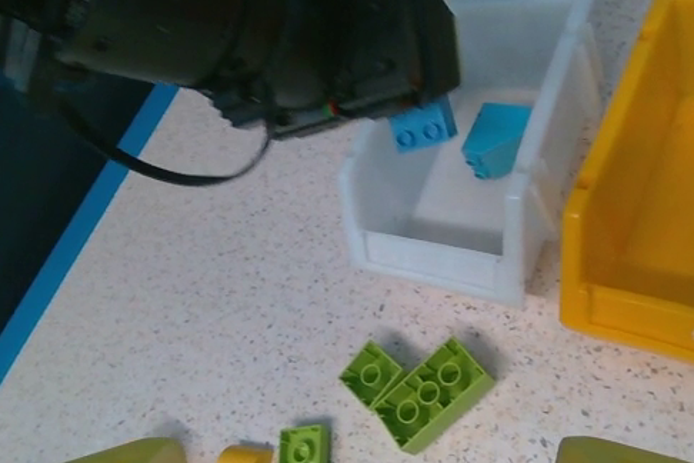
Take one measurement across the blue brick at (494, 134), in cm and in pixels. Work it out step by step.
True span: about 4.9 cm
Endpoints: (481, 178), (504, 105)
Span in pixels = sqrt((504 - 481)^2 + (178 - 105)^2) = 77 px
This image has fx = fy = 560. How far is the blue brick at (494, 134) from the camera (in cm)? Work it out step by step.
Depth = focal length * true span / span in pixels = 560 * 4.9 / 77 = 35.6 cm
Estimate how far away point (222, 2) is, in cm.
16.7
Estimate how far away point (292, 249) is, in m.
0.449
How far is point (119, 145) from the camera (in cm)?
69.4
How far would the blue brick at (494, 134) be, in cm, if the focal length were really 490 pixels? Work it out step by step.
Depth = focal length * true span / span in pixels = 490 * 4.9 / 77 = 31.2 cm
